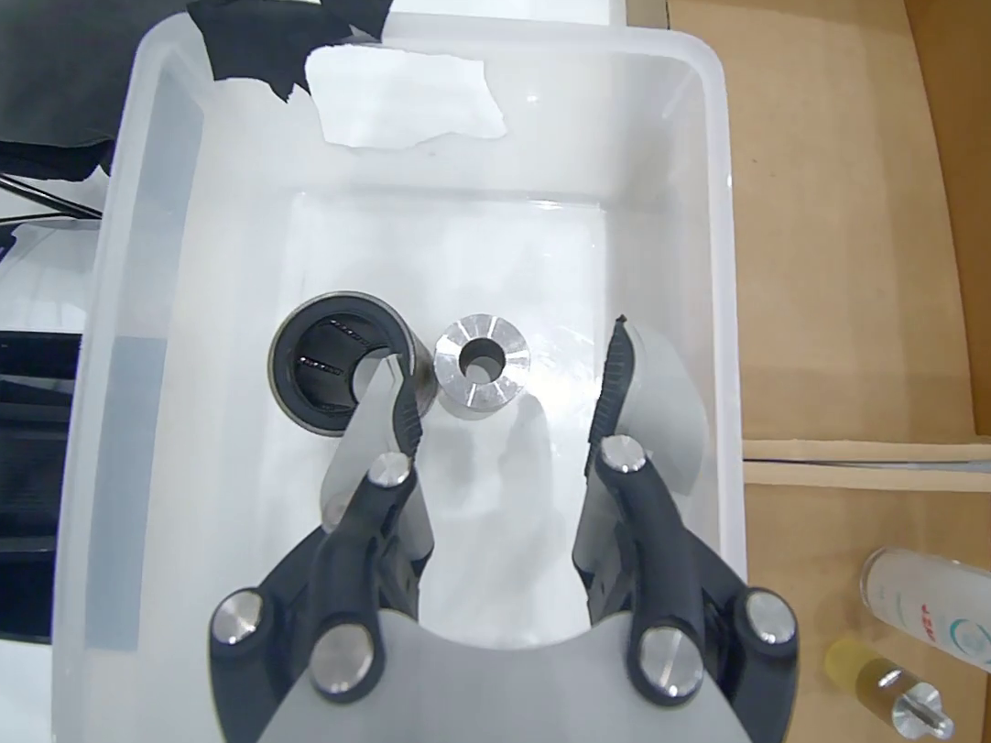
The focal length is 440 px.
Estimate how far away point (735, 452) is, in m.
0.129
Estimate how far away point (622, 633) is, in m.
0.061
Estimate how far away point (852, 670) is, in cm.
19.5
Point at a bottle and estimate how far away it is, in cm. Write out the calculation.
Location: (885, 689)
Edges: (831, 646), (950, 736)
Apparent size = √((950 - 831)² + (736 - 646)²) = 149 px
Real size ≈ 5.9 cm
Distance = focal length · real size / apparent size = 440 · 5.9 / 149 = 17.4 cm
